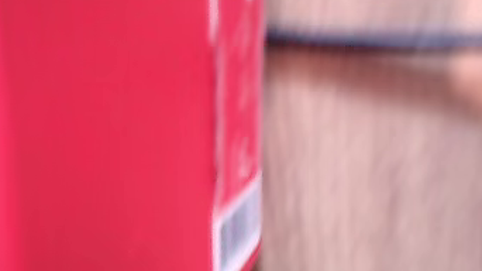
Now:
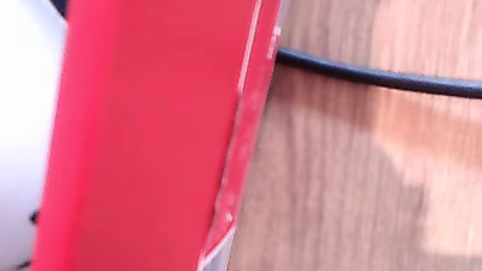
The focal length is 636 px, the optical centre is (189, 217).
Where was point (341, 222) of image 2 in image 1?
[320, 227]
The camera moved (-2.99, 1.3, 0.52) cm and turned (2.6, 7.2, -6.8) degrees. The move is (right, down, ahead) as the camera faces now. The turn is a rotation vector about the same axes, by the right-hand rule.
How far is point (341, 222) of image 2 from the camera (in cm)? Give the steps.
In image 1: (320, 227)
Lens distortion: small
With the camera's turn undone = (320, 227) rotated by (-2.6, -7.2, 6.8) degrees = (235, 266)
Parallax in x = 235 - 341 = -106 px
Pixels from centre = 235 - 189 = 46 px
Depth = (focal length · move right - pixels from centre · move ahead) / parallax = (636 · (-2.99) - 46 · 0.52) / (-106) = (-1901.64 - 23.92) / (-106) = -1925.56 / (-106) = 18.2 cm
